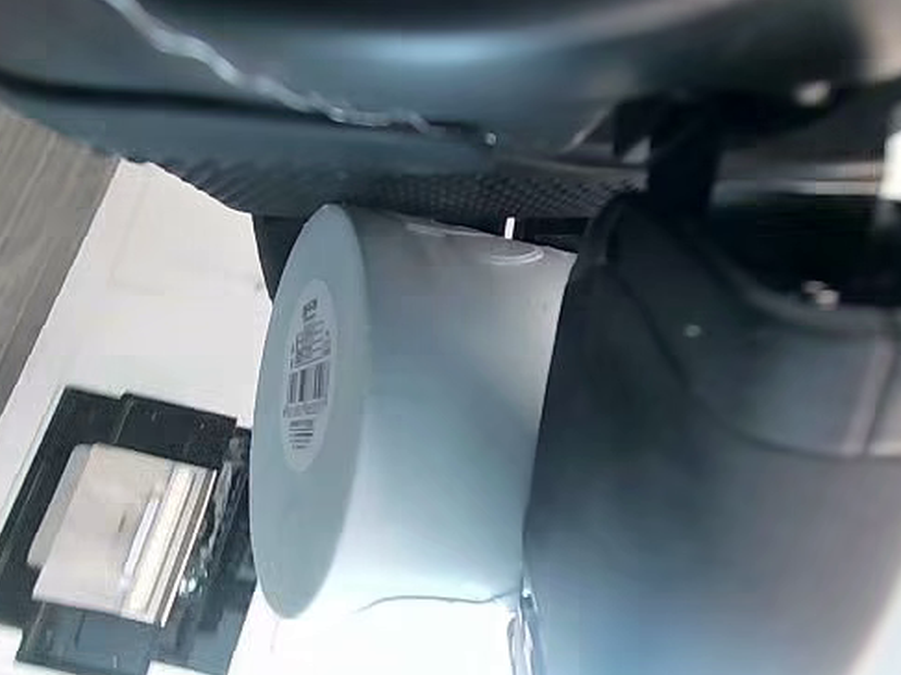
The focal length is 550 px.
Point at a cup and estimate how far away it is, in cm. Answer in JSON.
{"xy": [402, 420], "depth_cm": 7.2}
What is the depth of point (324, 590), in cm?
7.3
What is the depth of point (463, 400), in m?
0.075
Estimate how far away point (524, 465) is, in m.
0.075
